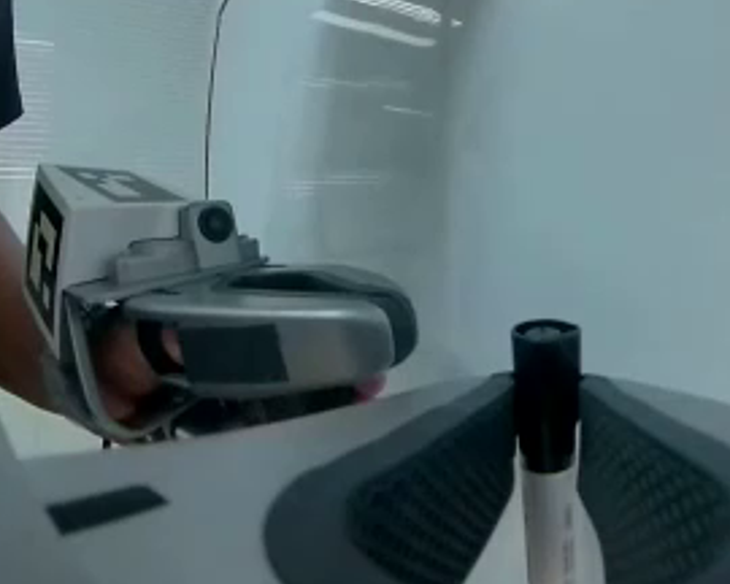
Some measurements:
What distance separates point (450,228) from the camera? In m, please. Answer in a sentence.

Along the camera's viewing axis, point (450,228) is 0.222 m out.

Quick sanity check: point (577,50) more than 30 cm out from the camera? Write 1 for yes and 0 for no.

0

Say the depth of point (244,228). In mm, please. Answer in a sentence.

The depth of point (244,228) is 686 mm.

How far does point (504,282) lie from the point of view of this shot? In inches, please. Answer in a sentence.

From where the picture was taken, point (504,282) is about 7.5 in away.

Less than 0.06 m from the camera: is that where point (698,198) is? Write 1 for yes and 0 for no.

0

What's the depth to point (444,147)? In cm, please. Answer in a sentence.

From the viewpoint of this photo, point (444,147) is 21.4 cm away.

